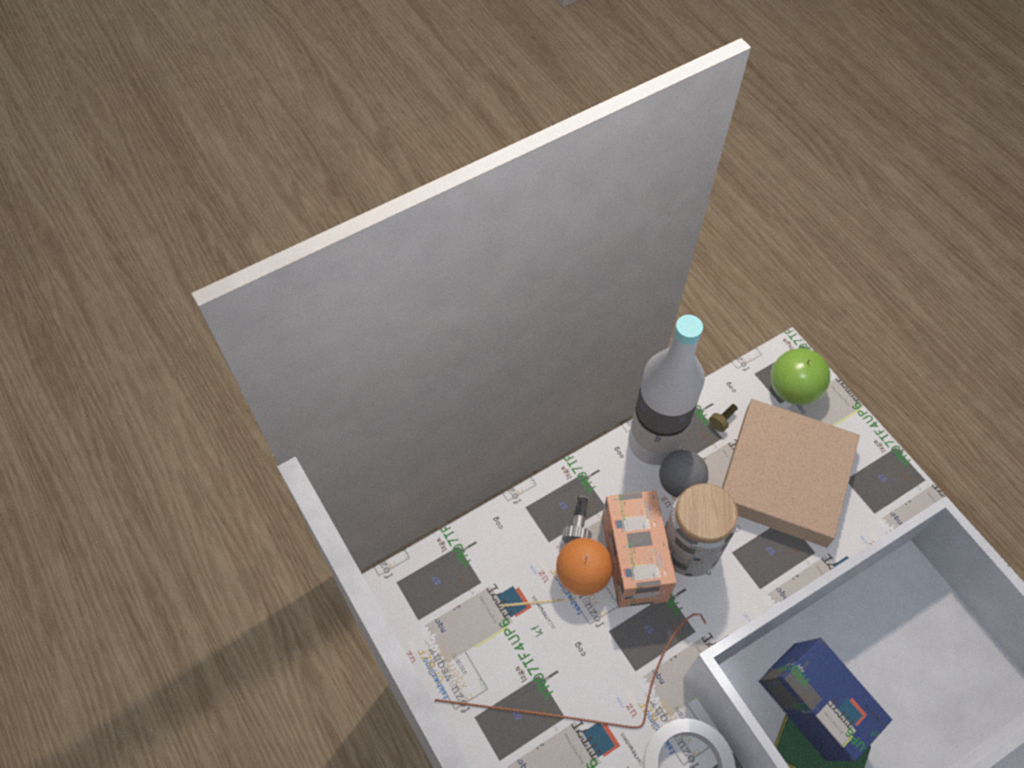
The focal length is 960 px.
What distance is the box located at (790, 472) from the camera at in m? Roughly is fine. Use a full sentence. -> The estimated depth of the box located at (790, 472) from the camera is 1.3 m.
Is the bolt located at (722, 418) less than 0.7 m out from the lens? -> no
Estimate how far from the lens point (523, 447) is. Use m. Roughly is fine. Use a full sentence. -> Point (523, 447) appears at a camera distance of 1.9 m.
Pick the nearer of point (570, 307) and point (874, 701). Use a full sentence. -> Of the two, point (570, 307) and point (874, 701), the one nearest the camera is point (874, 701).
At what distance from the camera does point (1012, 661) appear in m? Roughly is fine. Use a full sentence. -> The photo places point (1012, 661) at a depth of 1.2 m.
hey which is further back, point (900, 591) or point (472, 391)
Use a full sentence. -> Between point (900, 591) and point (472, 391), the greater distance from the camera belongs to point (472, 391).
